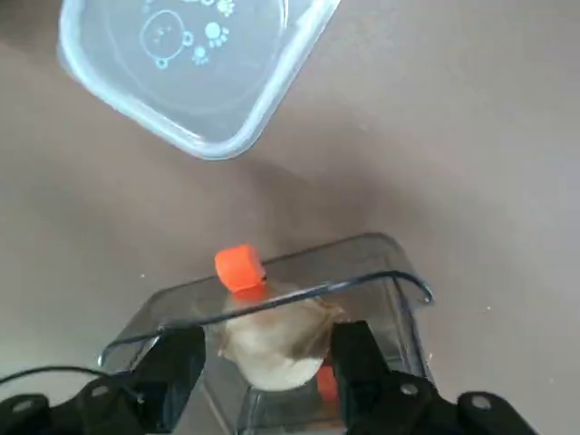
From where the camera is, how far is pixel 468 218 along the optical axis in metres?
0.201

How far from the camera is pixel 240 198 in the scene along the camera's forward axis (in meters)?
0.207

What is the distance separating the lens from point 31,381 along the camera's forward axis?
11.10 inches

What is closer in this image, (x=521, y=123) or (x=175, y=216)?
(x=521, y=123)

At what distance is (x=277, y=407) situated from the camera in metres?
0.226

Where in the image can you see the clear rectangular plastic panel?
[181,64]

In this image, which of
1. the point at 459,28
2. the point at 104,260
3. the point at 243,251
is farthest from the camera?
the point at 104,260

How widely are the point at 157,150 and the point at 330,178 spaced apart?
10.0cm

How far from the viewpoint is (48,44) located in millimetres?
184

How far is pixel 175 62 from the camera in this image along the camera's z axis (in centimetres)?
18.1

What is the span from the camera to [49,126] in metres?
0.200

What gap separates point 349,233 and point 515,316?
122mm

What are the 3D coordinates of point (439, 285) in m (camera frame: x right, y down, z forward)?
(0.092, 0.040, 0.219)

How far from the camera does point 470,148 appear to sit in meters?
0.186

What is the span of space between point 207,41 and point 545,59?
0.543ft

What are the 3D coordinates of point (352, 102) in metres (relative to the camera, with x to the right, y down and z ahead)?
(0.031, -0.062, 0.182)

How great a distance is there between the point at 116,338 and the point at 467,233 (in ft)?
0.814

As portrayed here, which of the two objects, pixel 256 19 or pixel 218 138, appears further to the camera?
pixel 218 138
